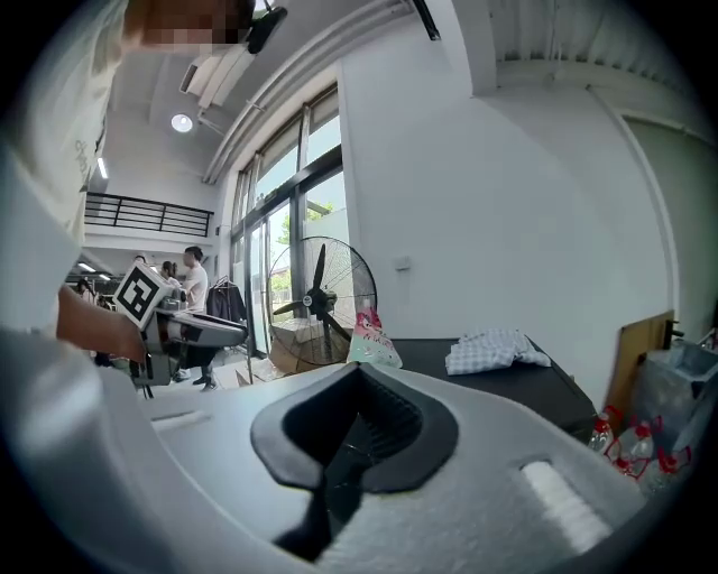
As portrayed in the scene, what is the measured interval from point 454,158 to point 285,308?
1.380m

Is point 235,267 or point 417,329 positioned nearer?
point 417,329

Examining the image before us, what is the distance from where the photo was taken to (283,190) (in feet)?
6.667

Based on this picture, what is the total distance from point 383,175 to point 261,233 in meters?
2.200

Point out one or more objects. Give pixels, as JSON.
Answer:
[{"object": "lid", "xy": [527, 387]}]

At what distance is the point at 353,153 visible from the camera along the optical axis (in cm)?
118.5

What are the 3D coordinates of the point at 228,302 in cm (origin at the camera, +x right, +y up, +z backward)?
(-225.0, -34.1, -246.0)

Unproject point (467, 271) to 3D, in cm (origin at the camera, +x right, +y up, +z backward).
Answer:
(55.9, 5.4, -80.9)

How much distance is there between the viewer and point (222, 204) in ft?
10.131

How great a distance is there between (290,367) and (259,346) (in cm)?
181.6

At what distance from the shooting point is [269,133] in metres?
2.505

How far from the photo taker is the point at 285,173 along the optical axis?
220.3 centimetres

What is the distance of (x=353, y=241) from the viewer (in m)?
1.166

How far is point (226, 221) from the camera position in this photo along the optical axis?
122.36 inches

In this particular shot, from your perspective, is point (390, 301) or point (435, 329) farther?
point (390, 301)

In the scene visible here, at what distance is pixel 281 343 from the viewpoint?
1.247m

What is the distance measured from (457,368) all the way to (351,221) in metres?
1.087
